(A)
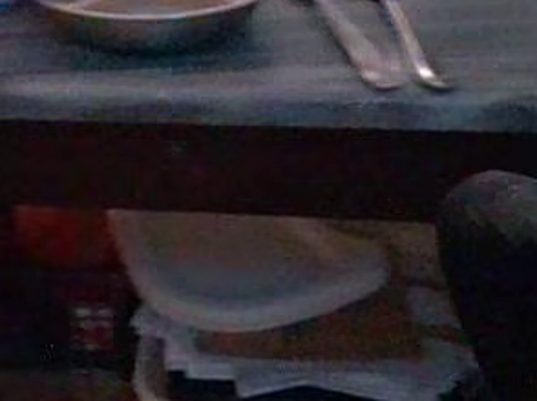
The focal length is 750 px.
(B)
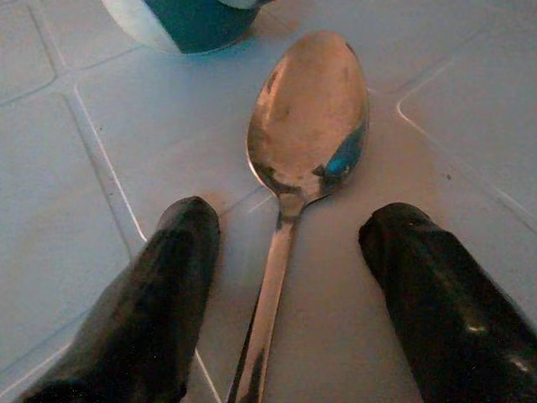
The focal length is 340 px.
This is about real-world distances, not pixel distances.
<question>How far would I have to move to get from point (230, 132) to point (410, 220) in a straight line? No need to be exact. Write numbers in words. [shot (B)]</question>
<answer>Three inches.</answer>
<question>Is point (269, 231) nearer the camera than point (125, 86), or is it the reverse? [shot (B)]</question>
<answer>Point (269, 231).</answer>
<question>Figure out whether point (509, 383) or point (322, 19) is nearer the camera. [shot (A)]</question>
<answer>Point (509, 383).</answer>
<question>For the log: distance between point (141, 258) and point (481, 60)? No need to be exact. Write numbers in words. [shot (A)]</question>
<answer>Twenty inches.</answer>
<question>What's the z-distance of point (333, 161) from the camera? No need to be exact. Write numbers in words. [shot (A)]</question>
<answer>Fifteen inches.</answer>
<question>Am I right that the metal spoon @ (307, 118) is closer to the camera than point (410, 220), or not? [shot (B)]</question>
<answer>No.</answer>
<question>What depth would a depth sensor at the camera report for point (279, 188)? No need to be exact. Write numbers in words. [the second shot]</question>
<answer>Four inches.</answer>
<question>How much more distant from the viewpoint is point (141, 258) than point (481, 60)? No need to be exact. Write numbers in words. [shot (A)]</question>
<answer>Seventeen inches.</answer>
